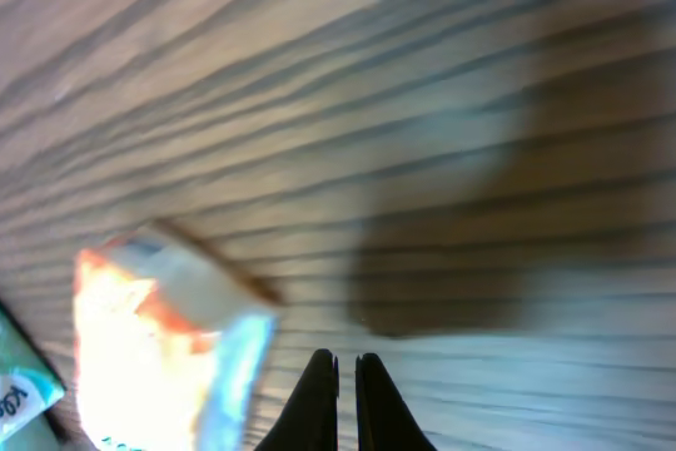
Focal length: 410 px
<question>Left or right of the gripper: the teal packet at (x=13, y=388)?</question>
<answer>left</answer>
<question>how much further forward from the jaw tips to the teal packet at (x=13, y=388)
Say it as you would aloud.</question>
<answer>fifty millimetres</answer>
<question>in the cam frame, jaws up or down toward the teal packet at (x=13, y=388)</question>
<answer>down</answer>
